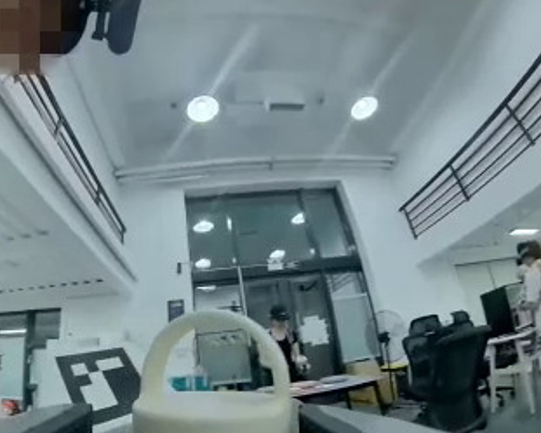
Measure the straight-line distance from the surface at column 141, row 211 to the surface at column 143, row 216.
(A) 0.13 m (B) 0.07 m
=> (A)
Check the photo: how much farther is the surface at column 143, row 216 than the surface at column 390, row 341?
(A) 0.84 m (B) 0.46 m
=> (A)
What is the direct line distance between the surface at column 390, row 341 and the surface at column 131, row 273?
(A) 2.02 m (B) 9.40 m (C) 4.36 m (D) 0.94 m
=> (C)
What's the extra depth of the surface at column 298, row 193 beyond the surface at column 16, row 204?
(A) 4.63 m (B) 3.05 m (C) 2.01 m
=> (A)
Which sits closer to the camera, the surface at column 141, row 211 or the surface at column 131, row 273, in this frame?
(A) the surface at column 131, row 273 (B) the surface at column 141, row 211
=> (A)
What's the camera depth reading for the surface at column 237, row 366?
(A) 3.84 m (B) 1.79 m
=> (A)
Please compute the straight-line distance between the surface at column 237, row 366 and the surface at column 298, row 193.
(A) 7.99 m (B) 3.92 m
=> (B)
